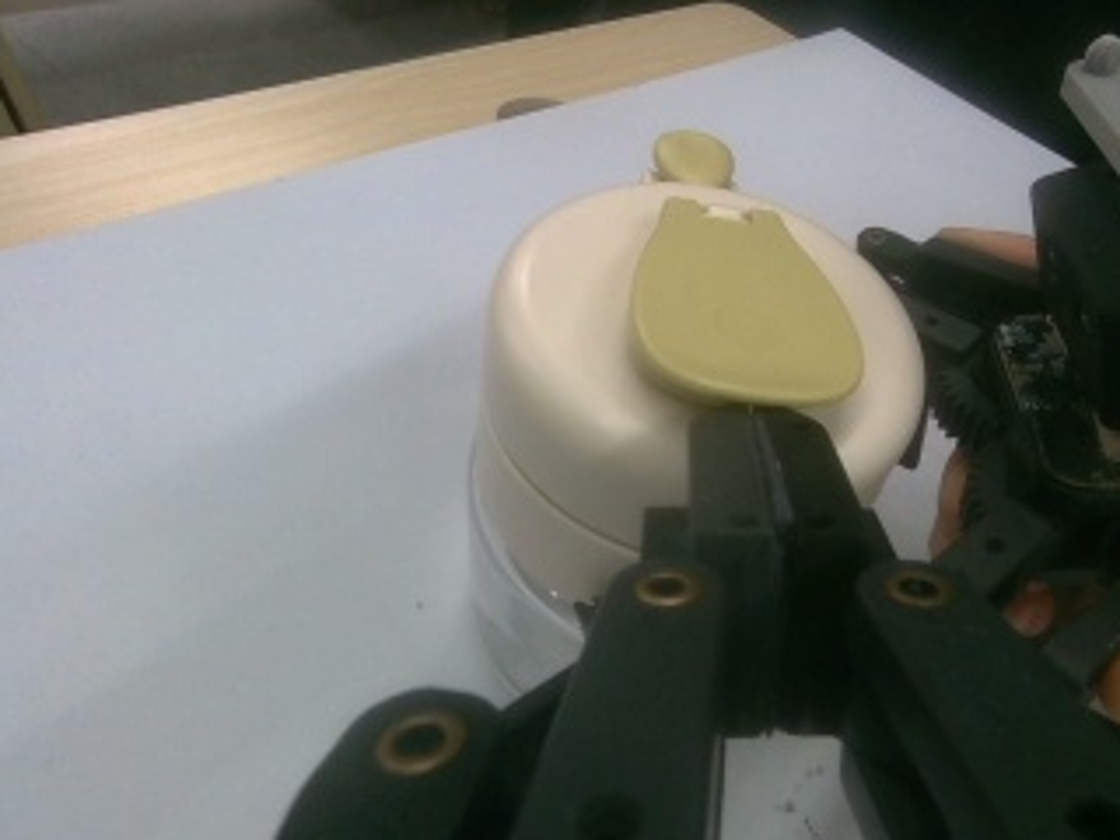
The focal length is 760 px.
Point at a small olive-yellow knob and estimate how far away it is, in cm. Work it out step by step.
Location: (691, 155)
Opposite edges: (652, 159), (733, 159)
Apparent span = 733 - 652 = 81 px
Actual span ≈ 1.8 cm
Distance from the camera = focal length × actual span / apparent span = 760 × 1.8 / 81 = 16.9 cm
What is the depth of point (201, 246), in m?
0.27
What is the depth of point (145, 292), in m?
0.26
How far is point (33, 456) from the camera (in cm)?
21.0
